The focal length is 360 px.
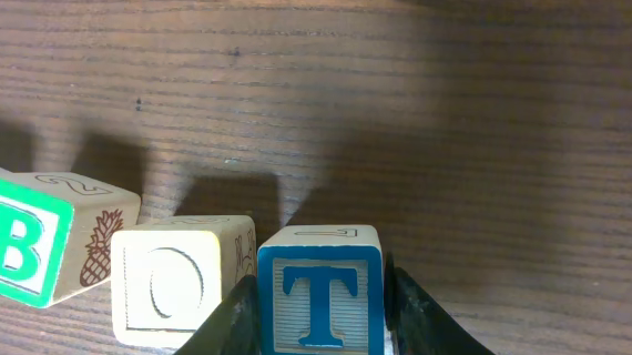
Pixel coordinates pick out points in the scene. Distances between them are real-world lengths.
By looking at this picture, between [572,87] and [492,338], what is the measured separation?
0.260 ft

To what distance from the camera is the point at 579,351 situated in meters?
0.106

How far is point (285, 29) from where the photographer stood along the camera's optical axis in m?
0.116

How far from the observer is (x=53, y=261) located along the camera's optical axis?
94 mm

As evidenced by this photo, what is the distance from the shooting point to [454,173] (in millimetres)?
110

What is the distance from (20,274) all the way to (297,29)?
10.5 centimetres

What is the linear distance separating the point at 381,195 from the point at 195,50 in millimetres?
78

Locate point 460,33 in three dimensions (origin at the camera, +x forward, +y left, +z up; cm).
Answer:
(10.9, -4.4, 4.4)

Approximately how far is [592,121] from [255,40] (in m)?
0.106

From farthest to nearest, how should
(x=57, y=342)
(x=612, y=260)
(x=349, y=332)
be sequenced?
(x=57, y=342)
(x=612, y=260)
(x=349, y=332)

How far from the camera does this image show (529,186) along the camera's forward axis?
107 millimetres

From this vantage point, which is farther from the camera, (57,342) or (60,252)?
(57,342)

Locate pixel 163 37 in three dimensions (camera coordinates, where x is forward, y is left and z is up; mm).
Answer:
(121, 52, 48)

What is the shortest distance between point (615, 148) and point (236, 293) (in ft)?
0.372

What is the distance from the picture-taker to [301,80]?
115mm

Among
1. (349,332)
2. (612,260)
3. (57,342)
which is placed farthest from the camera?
(57,342)

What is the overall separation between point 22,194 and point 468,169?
0.126 m

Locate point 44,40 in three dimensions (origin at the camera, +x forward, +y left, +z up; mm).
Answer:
(127, 97, 49)

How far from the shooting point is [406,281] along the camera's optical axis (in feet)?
0.275

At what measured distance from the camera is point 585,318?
106 mm

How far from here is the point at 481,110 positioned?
109 mm

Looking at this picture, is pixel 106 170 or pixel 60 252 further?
pixel 106 170

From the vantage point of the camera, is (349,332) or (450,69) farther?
(450,69)
